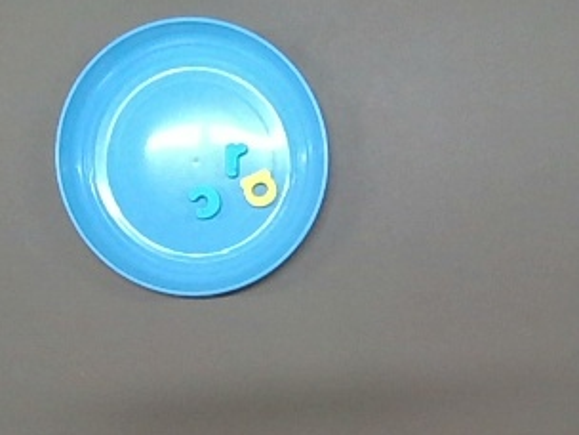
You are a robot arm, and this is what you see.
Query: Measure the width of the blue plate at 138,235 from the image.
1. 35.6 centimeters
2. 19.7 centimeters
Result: 2
